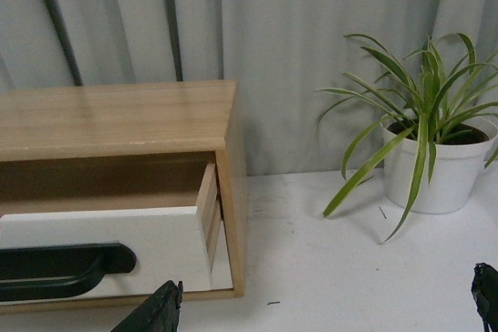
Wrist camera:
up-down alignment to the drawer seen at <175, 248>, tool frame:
Down: 99 millimetres
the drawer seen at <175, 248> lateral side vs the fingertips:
Left
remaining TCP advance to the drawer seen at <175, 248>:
142 millimetres
